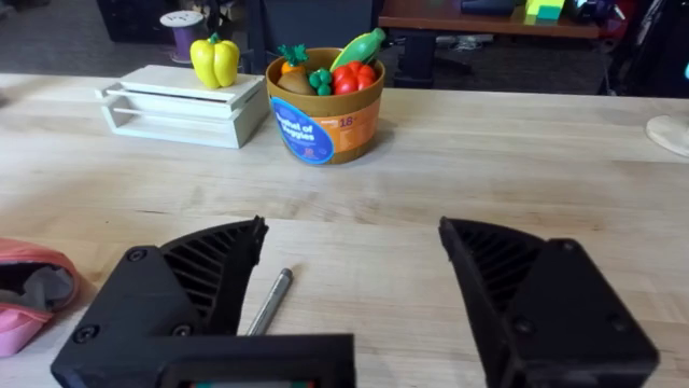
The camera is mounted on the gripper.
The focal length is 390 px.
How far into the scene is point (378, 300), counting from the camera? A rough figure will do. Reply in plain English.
Roughly 0.33 meters from the viewpoint.
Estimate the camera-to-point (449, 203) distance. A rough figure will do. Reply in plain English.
Depth: 0.43 meters.
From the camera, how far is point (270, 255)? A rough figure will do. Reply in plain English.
Estimated at 0.37 meters.
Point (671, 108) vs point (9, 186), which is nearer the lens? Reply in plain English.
That's point (9, 186).
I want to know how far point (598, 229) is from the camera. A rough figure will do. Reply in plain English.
Depth: 0.40 meters.
